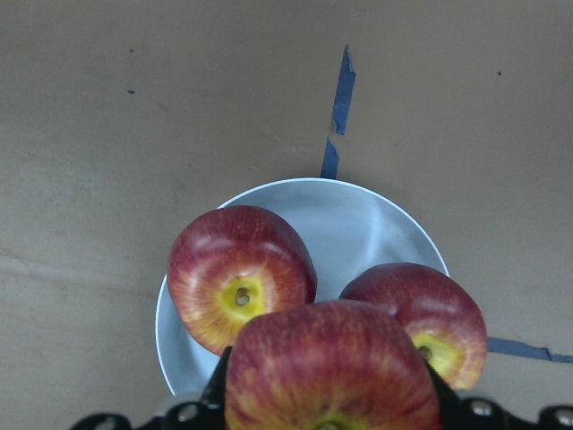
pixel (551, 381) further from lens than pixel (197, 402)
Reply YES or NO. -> YES.
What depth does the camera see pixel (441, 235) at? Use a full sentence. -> Pixel (441, 235) has a depth from the camera of 26.7 cm.
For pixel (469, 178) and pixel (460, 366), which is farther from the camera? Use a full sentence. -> In this photo, of pixel (469, 178) and pixel (460, 366), the more distant one is pixel (469, 178).
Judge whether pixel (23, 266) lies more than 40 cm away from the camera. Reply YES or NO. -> NO.
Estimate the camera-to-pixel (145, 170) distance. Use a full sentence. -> Seen from the camera, pixel (145, 170) lies at a depth of 25.4 cm.
